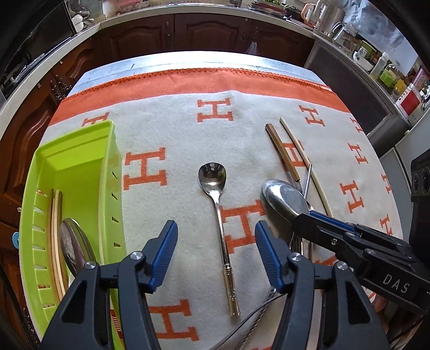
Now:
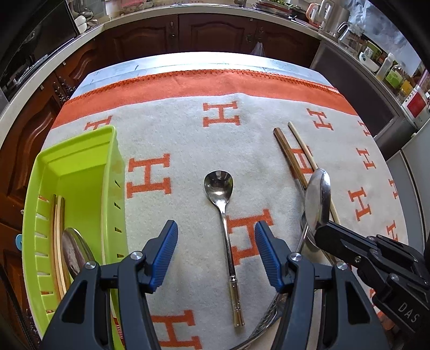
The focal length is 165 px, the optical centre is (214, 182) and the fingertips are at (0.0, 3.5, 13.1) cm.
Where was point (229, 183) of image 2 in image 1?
[222, 174]
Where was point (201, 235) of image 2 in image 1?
[195, 224]
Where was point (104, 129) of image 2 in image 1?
[102, 123]
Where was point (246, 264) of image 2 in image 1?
[240, 253]
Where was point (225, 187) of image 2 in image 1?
[218, 178]
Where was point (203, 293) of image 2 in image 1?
[198, 282]
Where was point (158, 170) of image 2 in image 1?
[154, 163]
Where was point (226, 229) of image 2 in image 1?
[220, 218]
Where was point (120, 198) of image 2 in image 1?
[117, 189]
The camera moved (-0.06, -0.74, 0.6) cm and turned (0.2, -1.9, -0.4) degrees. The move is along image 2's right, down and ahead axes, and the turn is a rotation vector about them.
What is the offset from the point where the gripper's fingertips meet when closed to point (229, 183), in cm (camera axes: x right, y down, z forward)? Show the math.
Same point in image 1: (222, 174)
Lens distortion: small
Without the rotation = (222, 174) rotated by (-0.2, 1.9, 0.4) degrees = (228, 175)
Disparity in y = 175 - 183 = -8 px, too small to triangulate
Depth by eye: about 14.8 cm
Right of the camera = (x - centre x) * depth / focal length = (229 - 214) * 14.8 / 165 = 1.3 cm
Down from the camera = (y - centre y) * depth / focal length = (183 - 182) * 14.8 / 165 = 0.1 cm
Offset = (right, down, depth) - fingertips = (1.3, 0.1, 14.8) - (0.0, 3.5, 13.1) = (1.3, -3.4, 1.7) cm
Between the fingers? no
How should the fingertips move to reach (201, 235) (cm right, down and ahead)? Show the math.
Same point in image 1: (195, 224)
Lens distortion: small
Without the rotation = (195, 224) rotated by (-0.2, 1.9, 0.4) degrees = (200, 224)
Disparity in y = 224 - 235 = -11 px
Pixels from centre = 224 - 182 = 42 px
Depth = (focal length * move down - pixels from centre * move ahead) / disparity = (165 * (-0.74) - 42 * 0.6) / (-11) = (-122.1 - 25.2) / (-11) = -147.3 / (-11) = 13.4 cm
Right of the camera = (x - centre x) * depth / focal length = (201 - 214) * 13.4 / 165 = -1.1 cm
Down from the camera = (y - centre y) * depth / focal length = (235 - 182) * 13.4 / 165 = 4.3 cm
Offset = (right, down, depth) - fingertips = (-1.1, 4.3, 13.4) - (0.0, 3.5, 13.1) = (-1.1, 0.8, 0.3) cm
Between the fingers? maybe
